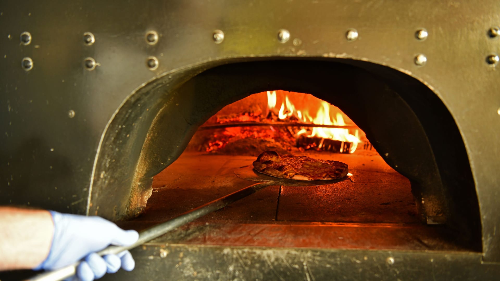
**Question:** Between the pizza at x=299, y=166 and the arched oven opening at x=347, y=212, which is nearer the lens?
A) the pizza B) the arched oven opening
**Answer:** B

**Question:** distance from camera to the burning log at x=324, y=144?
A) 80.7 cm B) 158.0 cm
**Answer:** B

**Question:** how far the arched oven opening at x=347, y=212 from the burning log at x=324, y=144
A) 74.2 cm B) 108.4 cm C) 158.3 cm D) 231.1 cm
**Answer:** A

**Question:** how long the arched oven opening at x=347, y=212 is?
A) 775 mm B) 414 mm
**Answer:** A

